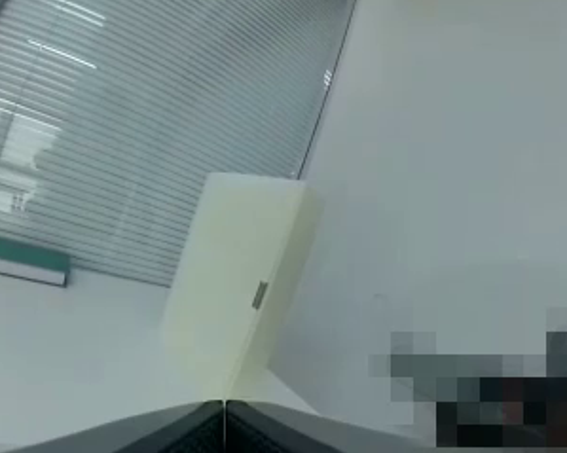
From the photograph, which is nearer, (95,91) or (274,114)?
(95,91)

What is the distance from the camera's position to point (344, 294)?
1.001m

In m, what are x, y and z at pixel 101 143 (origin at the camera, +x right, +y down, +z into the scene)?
(-0.481, -0.241, 0.671)

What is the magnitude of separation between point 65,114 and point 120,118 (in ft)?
0.489

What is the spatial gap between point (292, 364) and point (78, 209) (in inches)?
35.97

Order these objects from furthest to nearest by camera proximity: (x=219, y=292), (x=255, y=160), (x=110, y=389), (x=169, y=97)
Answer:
1. (x=255, y=160)
2. (x=169, y=97)
3. (x=219, y=292)
4. (x=110, y=389)

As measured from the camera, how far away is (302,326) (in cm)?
104.8

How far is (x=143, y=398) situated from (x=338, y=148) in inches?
41.74

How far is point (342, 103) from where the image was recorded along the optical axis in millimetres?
1159

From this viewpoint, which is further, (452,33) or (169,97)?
(452,33)

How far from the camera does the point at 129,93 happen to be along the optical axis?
2.291 ft

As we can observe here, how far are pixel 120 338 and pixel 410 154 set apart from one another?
1020mm

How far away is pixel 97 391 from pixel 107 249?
0.537 metres

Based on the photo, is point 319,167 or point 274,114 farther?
point 319,167

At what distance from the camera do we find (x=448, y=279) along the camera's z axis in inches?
33.52

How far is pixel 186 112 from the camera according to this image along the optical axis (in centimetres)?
81.6

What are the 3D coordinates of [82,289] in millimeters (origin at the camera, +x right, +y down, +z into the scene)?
(-454, 136, 539)

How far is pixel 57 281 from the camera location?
1.611 feet

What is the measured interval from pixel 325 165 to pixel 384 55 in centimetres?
52.4

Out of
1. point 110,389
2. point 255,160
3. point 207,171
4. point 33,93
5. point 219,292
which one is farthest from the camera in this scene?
point 255,160

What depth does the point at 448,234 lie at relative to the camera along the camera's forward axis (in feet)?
2.882

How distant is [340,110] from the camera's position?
3.799 ft

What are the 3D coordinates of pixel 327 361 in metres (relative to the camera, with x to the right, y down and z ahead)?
(0.169, 0.479, 0.971)
